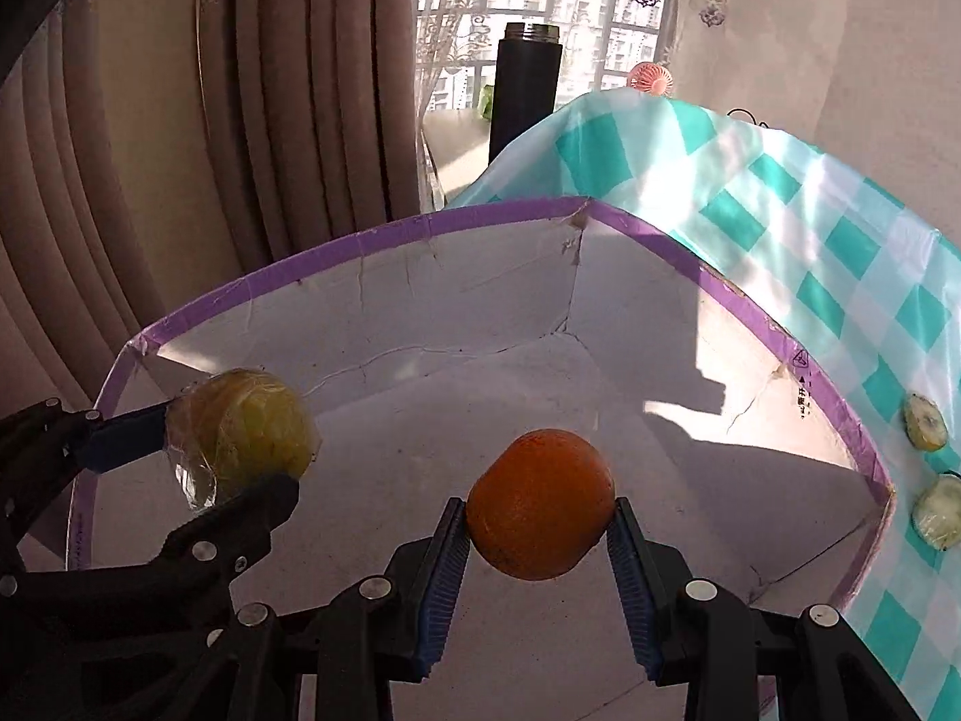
Would you be wrong to say the teal-and-white checked cloth seen at (877, 295) is in neither the centre nor the right of the picture?
[A] yes [B] no
[A] yes
After a vertical flip (top swapped with bottom), which half of the image would the part of the teal-and-white checked cloth seen at (877, 295) be in, left or right?
[A] left [B] right
[B] right
